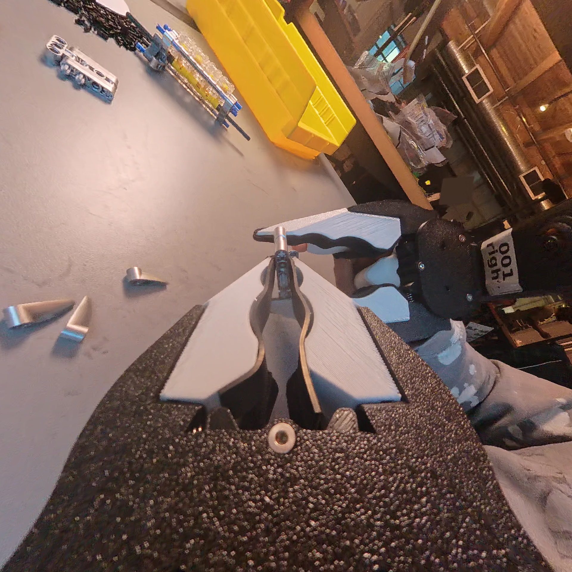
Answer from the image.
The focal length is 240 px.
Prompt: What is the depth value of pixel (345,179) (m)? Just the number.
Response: 1.199

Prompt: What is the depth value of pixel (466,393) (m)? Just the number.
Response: 0.305

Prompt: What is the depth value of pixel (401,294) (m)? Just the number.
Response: 0.164

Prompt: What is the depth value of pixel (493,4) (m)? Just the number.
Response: 3.793

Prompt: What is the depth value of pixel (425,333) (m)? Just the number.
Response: 0.165

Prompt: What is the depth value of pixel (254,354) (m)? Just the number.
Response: 0.076

